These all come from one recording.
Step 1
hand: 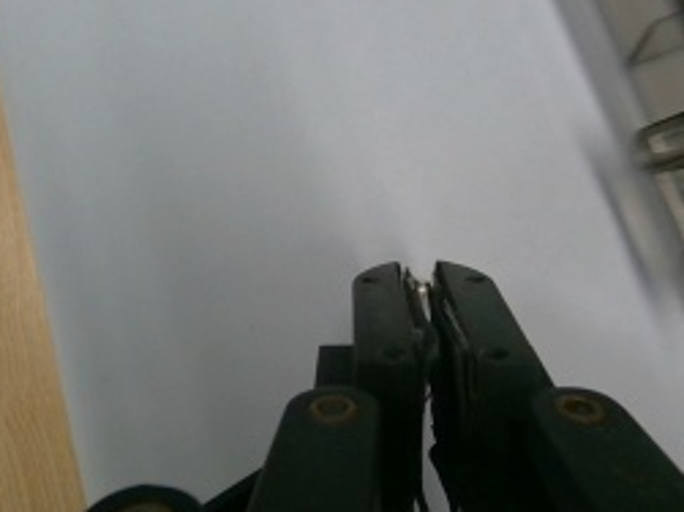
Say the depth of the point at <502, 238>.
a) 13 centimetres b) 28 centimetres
a) 13 centimetres
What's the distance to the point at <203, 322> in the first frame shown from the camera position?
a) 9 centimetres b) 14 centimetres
b) 14 centimetres
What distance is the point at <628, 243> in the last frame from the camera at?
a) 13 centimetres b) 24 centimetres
a) 13 centimetres
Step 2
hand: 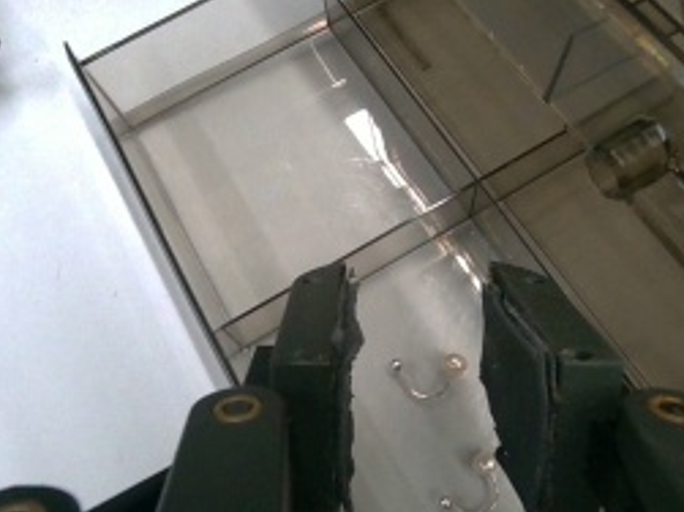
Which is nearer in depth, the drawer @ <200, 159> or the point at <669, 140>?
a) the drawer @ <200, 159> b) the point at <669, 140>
b) the point at <669, 140>
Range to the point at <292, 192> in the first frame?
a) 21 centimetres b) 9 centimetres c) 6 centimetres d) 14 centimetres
d) 14 centimetres
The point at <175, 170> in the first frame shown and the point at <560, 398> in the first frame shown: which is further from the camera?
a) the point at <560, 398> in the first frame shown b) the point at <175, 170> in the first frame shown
b) the point at <175, 170> in the first frame shown
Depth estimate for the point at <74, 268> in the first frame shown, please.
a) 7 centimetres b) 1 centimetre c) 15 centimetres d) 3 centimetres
c) 15 centimetres
